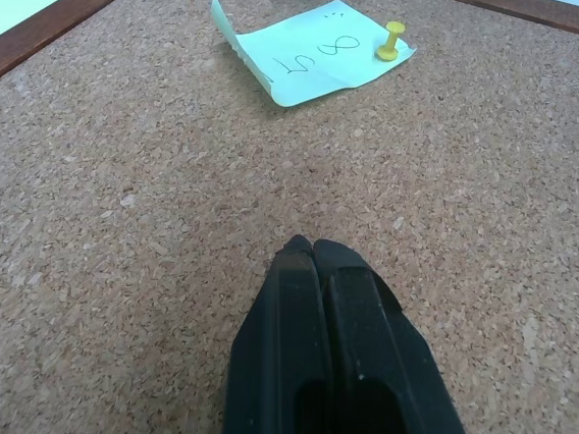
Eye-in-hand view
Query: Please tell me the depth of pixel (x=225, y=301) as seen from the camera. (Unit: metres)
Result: 0.098 metres
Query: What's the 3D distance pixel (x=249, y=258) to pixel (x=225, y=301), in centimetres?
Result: 1.3 centimetres
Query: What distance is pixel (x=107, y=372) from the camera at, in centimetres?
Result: 8.7 centimetres
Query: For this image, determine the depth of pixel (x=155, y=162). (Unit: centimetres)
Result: 12.2 centimetres
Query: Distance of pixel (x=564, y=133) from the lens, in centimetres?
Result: 13.6 centimetres
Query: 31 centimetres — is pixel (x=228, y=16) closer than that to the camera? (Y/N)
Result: Y
